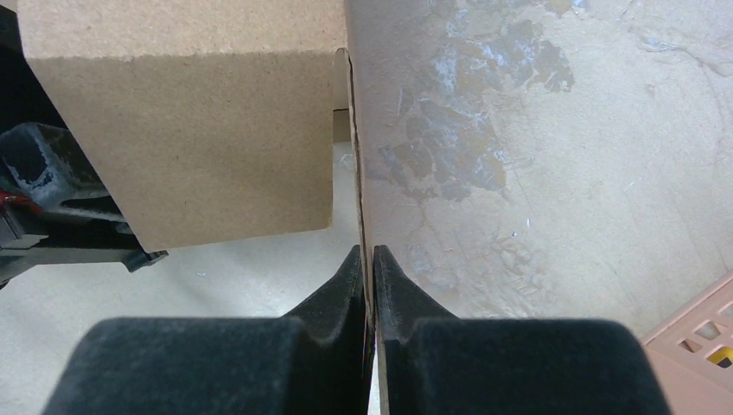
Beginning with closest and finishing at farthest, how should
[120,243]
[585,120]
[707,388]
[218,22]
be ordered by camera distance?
1. [218,22]
2. [120,243]
3. [707,388]
4. [585,120]

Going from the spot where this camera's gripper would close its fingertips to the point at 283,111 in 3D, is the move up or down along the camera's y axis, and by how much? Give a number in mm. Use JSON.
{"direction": "up", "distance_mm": 39}

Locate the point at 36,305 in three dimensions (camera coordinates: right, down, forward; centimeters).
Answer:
(-23.9, 6.5, 26.3)

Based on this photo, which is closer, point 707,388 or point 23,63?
point 23,63

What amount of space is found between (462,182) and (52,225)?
0.725ft

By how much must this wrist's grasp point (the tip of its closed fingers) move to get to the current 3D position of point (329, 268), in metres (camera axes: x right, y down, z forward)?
(-0.029, 0.023, 0.116)

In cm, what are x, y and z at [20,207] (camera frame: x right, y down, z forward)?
(-9.7, -0.2, 10.1)

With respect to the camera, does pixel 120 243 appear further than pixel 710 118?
No

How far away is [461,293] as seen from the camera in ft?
0.880

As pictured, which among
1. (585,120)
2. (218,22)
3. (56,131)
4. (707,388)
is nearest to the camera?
(218,22)

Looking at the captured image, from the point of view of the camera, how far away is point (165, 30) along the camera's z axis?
7.5 centimetres

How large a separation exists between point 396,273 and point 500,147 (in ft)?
0.605

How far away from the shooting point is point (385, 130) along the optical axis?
26.0cm

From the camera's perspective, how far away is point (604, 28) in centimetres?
25.7

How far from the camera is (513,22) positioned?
0.256 meters

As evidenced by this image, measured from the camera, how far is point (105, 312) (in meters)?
0.264

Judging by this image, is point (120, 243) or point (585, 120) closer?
point (120, 243)

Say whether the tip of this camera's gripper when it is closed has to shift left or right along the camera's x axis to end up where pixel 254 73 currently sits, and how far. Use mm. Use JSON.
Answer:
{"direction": "left", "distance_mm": 24}

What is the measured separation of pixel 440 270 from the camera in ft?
0.876

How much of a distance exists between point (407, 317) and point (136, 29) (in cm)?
8.0

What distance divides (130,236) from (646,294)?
0.326 metres

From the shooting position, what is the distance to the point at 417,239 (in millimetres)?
265

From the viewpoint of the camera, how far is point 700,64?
0.853ft

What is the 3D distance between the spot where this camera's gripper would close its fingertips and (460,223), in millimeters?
131

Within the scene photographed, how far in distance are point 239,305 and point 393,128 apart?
0.165 metres

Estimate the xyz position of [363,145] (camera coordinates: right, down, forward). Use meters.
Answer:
(-0.007, -0.047, 0.260)

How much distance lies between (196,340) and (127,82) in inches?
2.67
